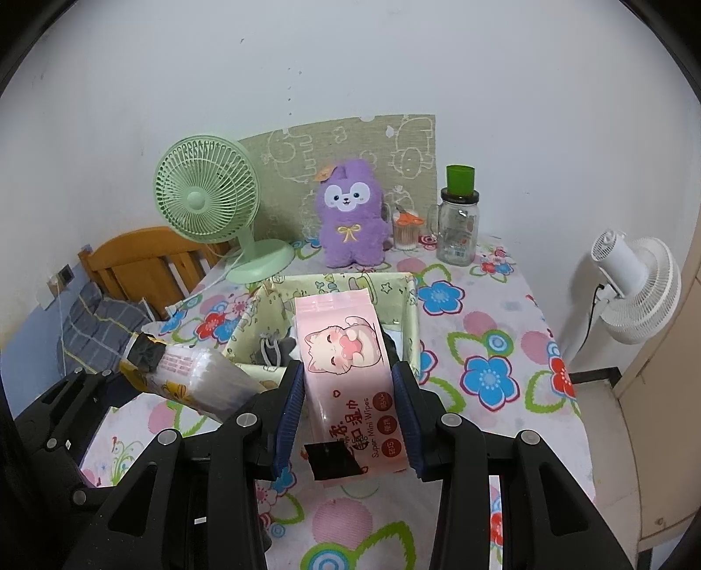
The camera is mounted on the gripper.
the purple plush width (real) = 4.8 in
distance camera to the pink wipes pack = 4.4 in
